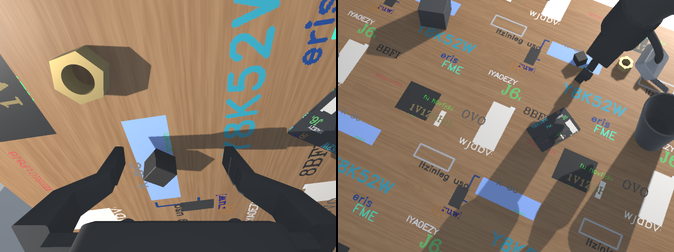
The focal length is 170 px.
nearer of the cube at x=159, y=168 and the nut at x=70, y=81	The nut
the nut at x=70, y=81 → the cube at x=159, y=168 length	0.08 metres
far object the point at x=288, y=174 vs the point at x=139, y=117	The point at x=288, y=174
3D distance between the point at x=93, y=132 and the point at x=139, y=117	0.04 metres
